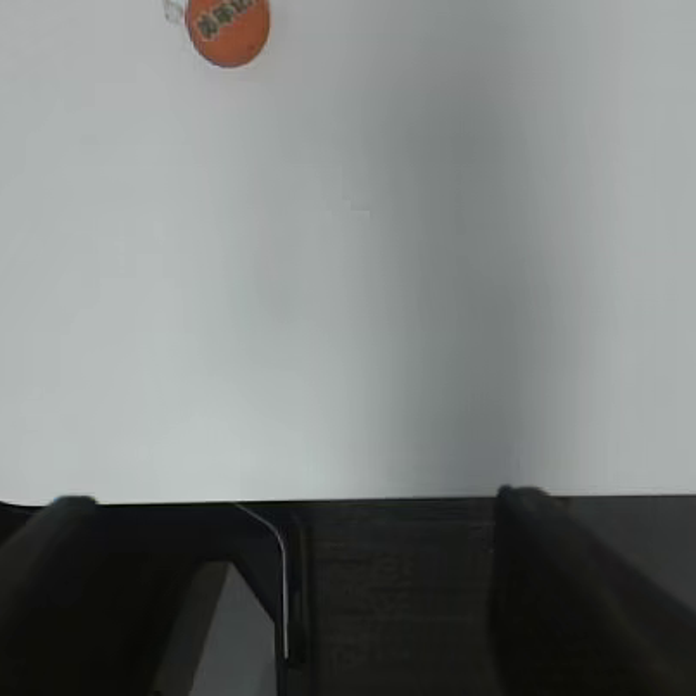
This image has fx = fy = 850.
how far left-right is the orange label at (230,30) relative to the hand
19 millimetres left.
what is distance of the orange label at (230,30) to the camera
A) 1237 millimetres
B) 296 millimetres
C) 145 millimetres
D) 605 millimetres
B
Gripper frame: the orange label at (230,30)'s up/down offset from the tool axis?
A) 62 millimetres down
B) 62 millimetres up
B
